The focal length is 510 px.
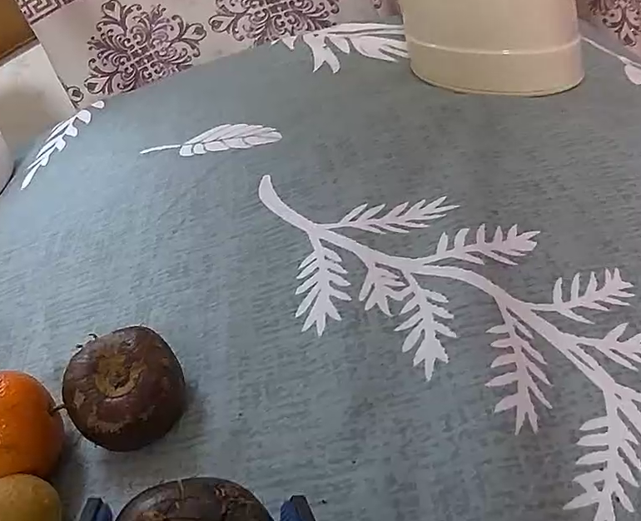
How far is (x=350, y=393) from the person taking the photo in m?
0.147

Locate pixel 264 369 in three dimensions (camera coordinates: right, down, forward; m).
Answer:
(-0.018, 0.035, 0.162)

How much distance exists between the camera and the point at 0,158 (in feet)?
1.364

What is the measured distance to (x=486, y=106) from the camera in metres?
0.279

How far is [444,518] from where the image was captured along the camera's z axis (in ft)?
0.367

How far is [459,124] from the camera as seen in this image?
26.6 centimetres

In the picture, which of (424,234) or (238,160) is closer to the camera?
(424,234)

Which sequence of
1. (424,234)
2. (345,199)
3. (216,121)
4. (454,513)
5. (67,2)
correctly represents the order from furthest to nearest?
(67,2) → (216,121) → (345,199) → (424,234) → (454,513)

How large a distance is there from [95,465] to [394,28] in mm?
413

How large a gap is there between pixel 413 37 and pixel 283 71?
118mm

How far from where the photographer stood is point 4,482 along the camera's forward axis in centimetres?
12.1

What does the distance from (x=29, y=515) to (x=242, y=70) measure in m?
0.392

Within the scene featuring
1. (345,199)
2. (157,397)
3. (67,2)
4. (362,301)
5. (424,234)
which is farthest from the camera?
(67,2)

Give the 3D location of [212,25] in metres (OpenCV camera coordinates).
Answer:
(-0.100, -0.262, 0.512)

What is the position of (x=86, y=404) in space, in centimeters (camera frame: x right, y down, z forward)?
(-7.1, 4.3, 14.1)

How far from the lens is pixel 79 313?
215mm

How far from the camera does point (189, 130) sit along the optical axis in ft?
1.130

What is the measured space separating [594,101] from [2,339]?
354mm

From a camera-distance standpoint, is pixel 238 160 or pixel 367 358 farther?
pixel 238 160

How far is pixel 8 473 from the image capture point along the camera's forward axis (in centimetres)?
12.9

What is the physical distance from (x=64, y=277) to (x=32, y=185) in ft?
0.582

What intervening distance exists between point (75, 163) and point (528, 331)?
13.85 inches

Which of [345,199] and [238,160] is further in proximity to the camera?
[238,160]
